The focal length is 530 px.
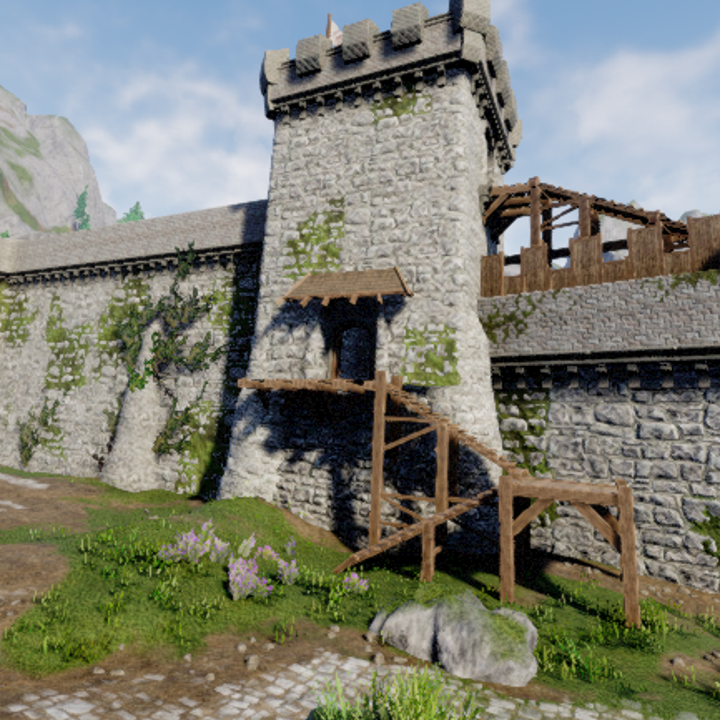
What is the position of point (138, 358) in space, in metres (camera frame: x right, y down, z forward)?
(-13.15, -0.18, 30.86)

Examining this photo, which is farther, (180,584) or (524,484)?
(524,484)

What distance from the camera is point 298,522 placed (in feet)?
70.2

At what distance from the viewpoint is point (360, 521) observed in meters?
20.8

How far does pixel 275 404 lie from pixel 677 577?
15658 millimetres

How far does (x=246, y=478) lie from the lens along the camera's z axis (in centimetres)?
2309

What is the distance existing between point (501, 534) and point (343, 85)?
2053cm

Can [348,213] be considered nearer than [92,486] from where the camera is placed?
Yes

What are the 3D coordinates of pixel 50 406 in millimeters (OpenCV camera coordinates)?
(-20325, 2965, 34048)

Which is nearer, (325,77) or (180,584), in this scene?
(180,584)

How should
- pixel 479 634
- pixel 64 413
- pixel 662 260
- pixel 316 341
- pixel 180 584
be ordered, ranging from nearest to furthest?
pixel 479 634, pixel 180 584, pixel 662 260, pixel 316 341, pixel 64 413

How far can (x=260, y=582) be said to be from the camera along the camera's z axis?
14105 mm

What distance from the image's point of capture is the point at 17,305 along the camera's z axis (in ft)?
122

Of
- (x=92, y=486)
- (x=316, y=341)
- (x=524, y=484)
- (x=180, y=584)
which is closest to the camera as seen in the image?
(x=180, y=584)

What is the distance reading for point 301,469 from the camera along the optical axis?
22893 mm

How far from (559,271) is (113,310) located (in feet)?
86.6

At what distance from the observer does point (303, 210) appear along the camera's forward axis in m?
24.7

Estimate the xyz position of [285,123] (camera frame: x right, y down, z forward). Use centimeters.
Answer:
(-382, -1207, 2584)

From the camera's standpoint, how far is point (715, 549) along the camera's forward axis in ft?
58.3

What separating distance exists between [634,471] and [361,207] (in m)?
14.7

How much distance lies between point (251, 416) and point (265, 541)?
20.1ft

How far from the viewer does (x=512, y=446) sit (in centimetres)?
2204

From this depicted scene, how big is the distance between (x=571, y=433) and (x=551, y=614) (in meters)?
7.99
